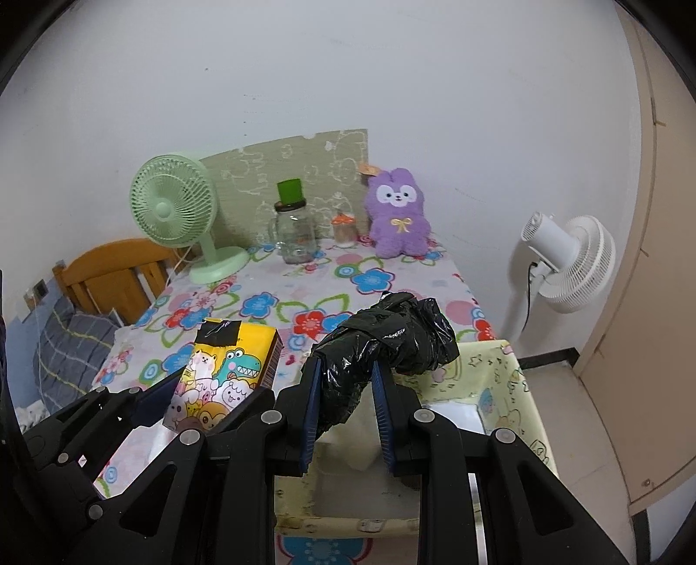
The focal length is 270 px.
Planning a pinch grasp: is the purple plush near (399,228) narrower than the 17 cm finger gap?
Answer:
Yes.
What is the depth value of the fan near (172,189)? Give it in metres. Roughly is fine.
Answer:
About 0.41 m.
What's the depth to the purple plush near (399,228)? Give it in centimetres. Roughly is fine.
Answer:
About 55 cm.
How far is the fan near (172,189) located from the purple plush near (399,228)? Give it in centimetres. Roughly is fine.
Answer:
About 47 cm.
